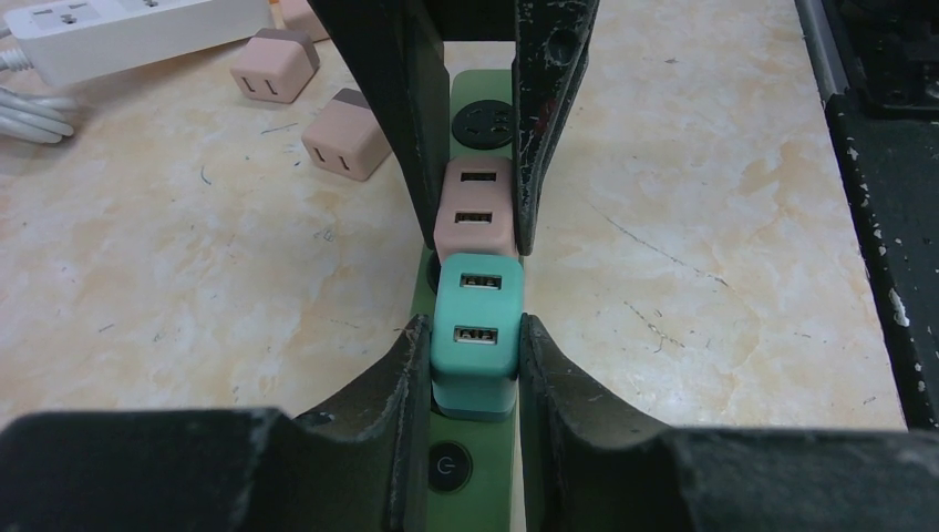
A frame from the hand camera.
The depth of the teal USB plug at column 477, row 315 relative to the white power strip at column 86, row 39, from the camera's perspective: closer.
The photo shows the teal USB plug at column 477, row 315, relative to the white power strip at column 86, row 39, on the right.
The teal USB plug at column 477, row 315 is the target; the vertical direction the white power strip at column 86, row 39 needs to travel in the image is down.
